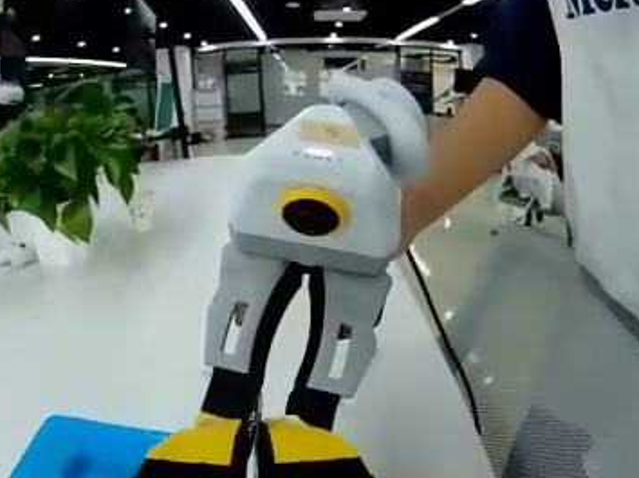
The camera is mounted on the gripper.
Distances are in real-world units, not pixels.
### Calculate the distance from the point at (264, 62) to the point at (318, 444). Reply in plain English.
Roughly 6.052 m in a straight line.

### Less than 0.26 m from the camera: is that where the point at (266, 388) is?
No

### From the camera, how far is the point at (390, 329)? Reply in plain English.
The camera is 0.461 m from the point at (390, 329).

### Which has the lower depth value, the point at (354, 381) or the point at (215, 253)? Reply in plain English.
Going with the point at (354, 381).

### Work out how far the point at (107, 361) is from the point at (266, 388). Reply in plain English.
0.193 m or so.

### Could you estimate how far the point at (107, 361) is from the camera? Reply in plain English.
0.375 m.

### Depth check: which is nearer the camera, the point at (318, 444) or the point at (264, 62)? Reply in plain English.
That's the point at (318, 444).

